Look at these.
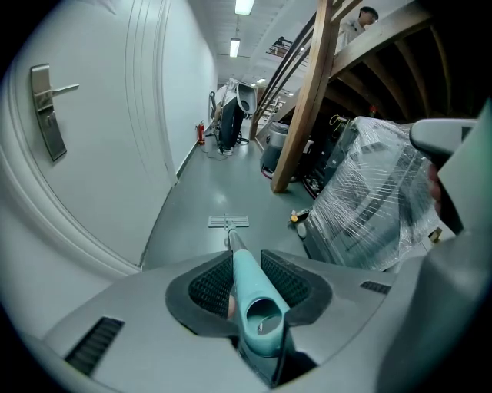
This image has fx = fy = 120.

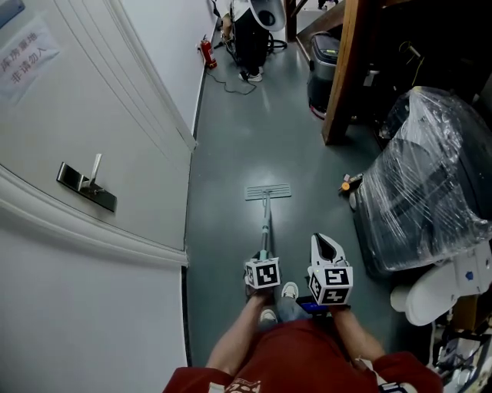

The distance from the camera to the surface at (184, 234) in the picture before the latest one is 103.0 centimeters.
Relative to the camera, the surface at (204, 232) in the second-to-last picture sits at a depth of 109.2 centimeters.
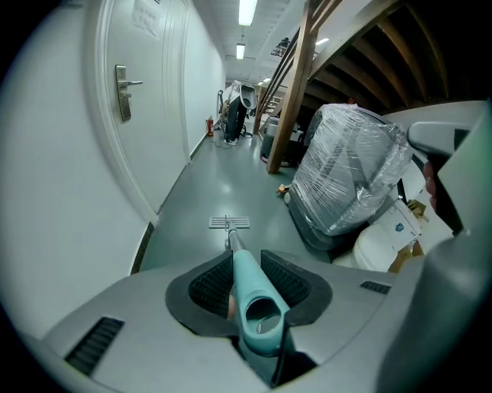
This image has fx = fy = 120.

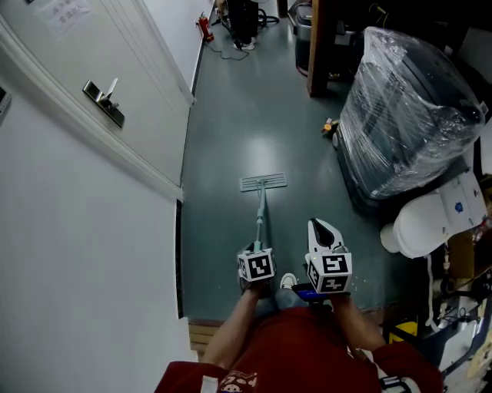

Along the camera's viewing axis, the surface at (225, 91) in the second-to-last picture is 221.1 centimeters out.
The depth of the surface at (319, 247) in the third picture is 98.6 centimeters.
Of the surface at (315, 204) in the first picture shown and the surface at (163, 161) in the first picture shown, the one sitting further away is the surface at (163, 161) in the first picture shown.
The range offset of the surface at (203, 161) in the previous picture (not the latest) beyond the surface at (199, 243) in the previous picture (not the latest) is 103.6 centimeters.
